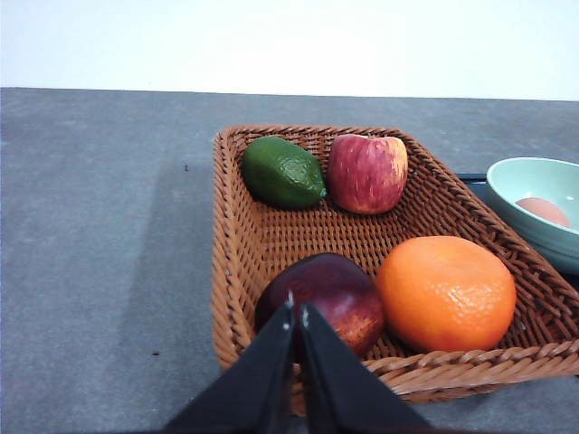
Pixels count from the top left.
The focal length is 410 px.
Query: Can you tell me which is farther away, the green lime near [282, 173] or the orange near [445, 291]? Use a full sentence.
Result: Looking at the green lime near [282, 173] and the orange near [445, 291], the one further back is the green lime.
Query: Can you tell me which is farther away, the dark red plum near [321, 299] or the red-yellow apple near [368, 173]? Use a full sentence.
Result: Looking at the dark red plum near [321, 299] and the red-yellow apple near [368, 173], the one further back is the red-yellow apple.
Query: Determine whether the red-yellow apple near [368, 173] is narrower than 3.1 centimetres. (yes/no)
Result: no
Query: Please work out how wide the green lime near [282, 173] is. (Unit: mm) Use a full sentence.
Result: The true width of the green lime near [282, 173] is 57 millimetres.
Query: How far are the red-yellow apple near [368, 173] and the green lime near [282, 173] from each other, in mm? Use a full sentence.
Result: In the real scene, the red-yellow apple near [368, 173] and the green lime near [282, 173] are separated by 72 millimetres, point to point.
